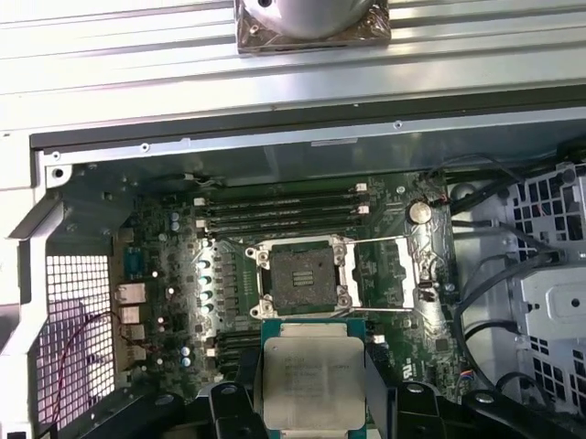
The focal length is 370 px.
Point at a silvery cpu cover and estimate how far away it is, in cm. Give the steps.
Location: (269, 25)
Endpoints: (236, 26), (389, 26)
Size in pixels = 389 - 236 = 153 px
True size ≈ 15.6 cm
Distance = focal length × true size / size in pixels = 370 × 15.6 / 153 = 37.7 cm
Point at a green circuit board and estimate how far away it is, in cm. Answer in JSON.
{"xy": [194, 235], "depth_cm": 34.2}
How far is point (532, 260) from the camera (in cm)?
26.6
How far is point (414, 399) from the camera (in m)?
0.107
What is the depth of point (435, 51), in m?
0.374
